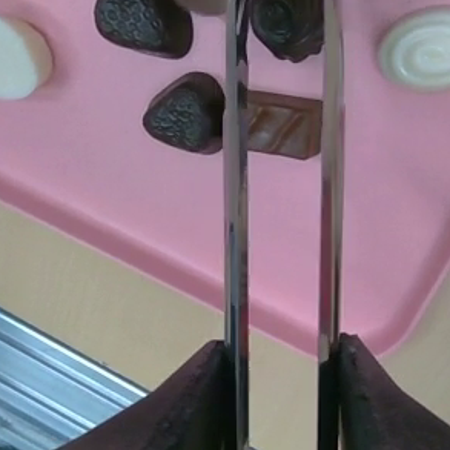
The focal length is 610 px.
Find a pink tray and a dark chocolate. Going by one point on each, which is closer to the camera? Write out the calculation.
Pink tray: at (65, 154), depth ≈ 25.7 cm
Dark chocolate: at (287, 0), depth ≈ 19.4 cm
Compare the depths: 19.4 < 25.7
Closer: dark chocolate
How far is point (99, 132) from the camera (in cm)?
24.8
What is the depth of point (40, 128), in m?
0.254
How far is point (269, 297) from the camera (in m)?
0.263
